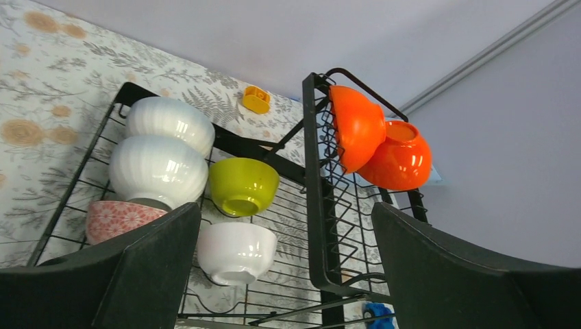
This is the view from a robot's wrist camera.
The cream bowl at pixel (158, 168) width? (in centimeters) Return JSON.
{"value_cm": 7.4}

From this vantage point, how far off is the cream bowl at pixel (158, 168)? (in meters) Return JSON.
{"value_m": 0.329}

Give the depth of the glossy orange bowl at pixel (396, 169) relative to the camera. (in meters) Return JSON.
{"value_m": 0.385}

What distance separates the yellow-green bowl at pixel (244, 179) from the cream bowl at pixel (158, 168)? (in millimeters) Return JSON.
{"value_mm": 123}

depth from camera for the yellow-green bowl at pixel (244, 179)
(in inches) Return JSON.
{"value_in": 16.5}

